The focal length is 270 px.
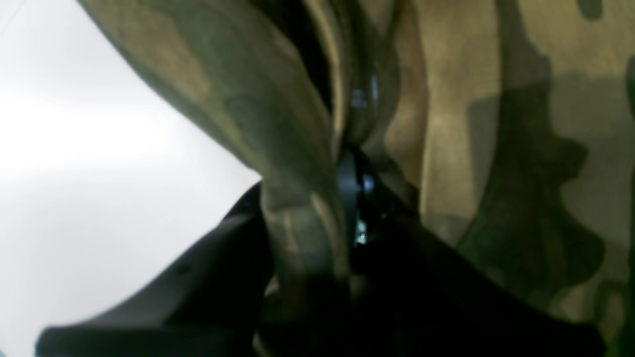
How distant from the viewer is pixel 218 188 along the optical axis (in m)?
0.15

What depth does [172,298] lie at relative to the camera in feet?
0.17

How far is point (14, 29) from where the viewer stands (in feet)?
0.46

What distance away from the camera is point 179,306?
0.05 metres

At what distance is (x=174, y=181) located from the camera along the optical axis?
156mm

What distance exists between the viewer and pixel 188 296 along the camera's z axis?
0.170 feet

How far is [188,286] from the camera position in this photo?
2.15 inches

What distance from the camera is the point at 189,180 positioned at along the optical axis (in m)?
0.15
